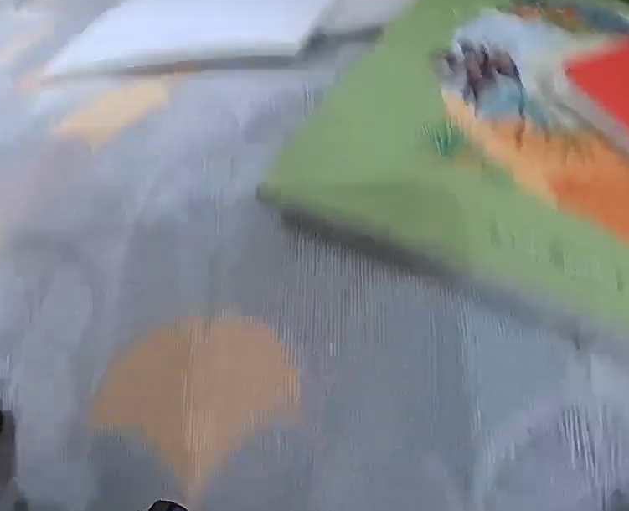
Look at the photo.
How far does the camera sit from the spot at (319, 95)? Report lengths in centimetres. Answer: 17.0 cm.
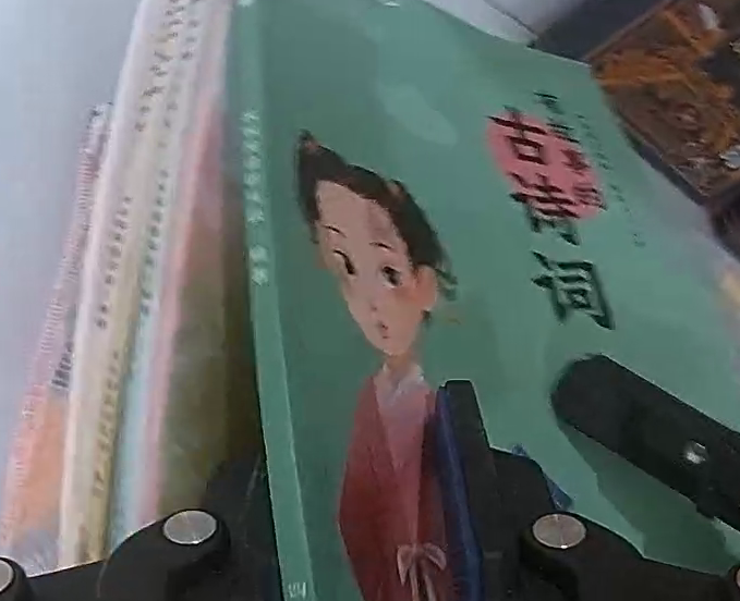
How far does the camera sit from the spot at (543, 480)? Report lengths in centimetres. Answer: 9.5 cm.
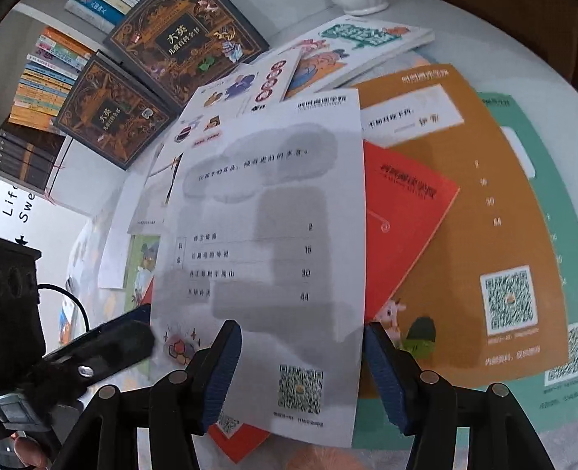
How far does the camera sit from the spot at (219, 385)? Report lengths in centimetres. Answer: 7.8 cm.
